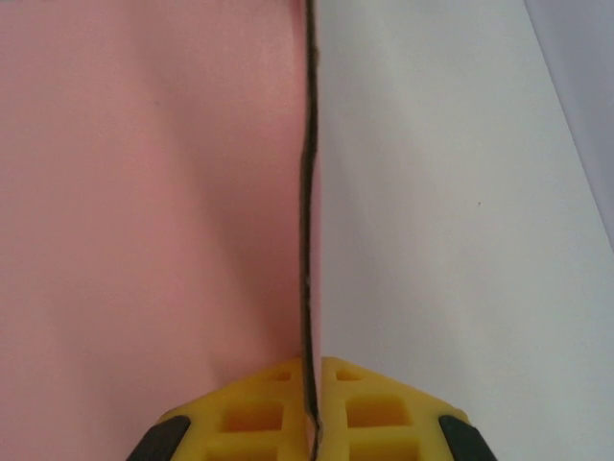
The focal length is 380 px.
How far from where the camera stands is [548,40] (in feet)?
1.237

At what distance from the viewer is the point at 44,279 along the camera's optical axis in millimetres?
127

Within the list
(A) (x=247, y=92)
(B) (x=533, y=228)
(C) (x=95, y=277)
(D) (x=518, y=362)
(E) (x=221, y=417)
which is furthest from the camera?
(B) (x=533, y=228)

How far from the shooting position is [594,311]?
0.316 m

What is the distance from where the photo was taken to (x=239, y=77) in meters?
0.182

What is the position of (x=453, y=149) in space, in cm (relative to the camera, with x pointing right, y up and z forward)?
(10.0, 5.6, 25.8)

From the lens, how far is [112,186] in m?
0.144

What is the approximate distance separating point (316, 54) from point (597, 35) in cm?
32.3

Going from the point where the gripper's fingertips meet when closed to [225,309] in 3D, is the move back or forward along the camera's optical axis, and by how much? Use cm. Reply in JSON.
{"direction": "forward", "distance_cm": 6.3}

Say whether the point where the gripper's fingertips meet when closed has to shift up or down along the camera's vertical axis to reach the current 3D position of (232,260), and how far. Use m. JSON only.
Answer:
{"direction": "up", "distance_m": 0.022}

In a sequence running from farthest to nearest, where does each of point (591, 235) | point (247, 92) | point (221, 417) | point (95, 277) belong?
1. point (591, 235)
2. point (247, 92)
3. point (95, 277)
4. point (221, 417)

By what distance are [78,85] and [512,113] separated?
0.308 metres

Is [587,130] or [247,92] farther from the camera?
[587,130]

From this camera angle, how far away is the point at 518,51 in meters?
0.332

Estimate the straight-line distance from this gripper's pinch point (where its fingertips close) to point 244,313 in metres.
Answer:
0.073

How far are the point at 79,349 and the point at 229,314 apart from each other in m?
0.055

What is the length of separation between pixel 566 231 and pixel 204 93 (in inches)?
12.26

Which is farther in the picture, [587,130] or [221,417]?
[587,130]

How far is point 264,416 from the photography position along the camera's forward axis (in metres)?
0.071

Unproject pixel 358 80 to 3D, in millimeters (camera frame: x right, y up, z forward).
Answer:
(30, 89, 223)

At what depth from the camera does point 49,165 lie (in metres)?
0.134

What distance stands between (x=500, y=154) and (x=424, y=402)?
0.881ft

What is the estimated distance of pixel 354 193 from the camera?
20.6cm

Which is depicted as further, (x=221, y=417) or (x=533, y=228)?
(x=533, y=228)

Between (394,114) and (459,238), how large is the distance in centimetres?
9.0

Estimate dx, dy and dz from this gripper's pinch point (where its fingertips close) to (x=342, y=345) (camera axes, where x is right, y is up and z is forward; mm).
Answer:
(15, -21, 91)

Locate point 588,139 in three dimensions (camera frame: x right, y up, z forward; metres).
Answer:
(0.287, 0.092, 0.380)
